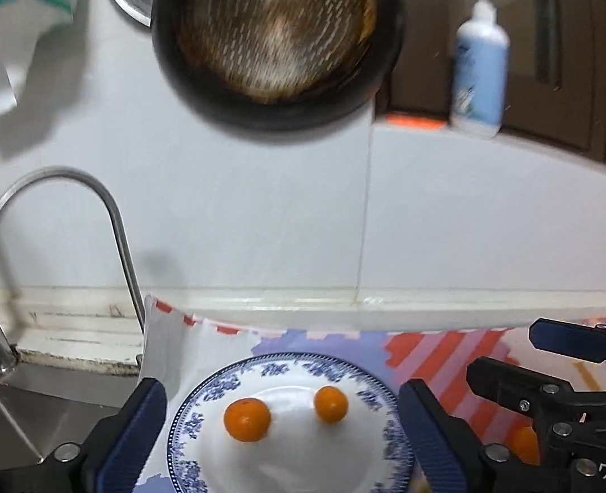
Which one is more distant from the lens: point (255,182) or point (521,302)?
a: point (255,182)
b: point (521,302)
b

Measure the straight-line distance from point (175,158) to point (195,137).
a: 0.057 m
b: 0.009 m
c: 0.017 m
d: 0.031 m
d

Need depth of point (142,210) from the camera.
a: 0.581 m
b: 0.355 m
b

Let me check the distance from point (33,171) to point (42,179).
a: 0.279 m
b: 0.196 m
b

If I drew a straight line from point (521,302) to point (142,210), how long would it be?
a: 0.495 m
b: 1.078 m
a

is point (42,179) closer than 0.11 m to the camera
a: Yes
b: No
b

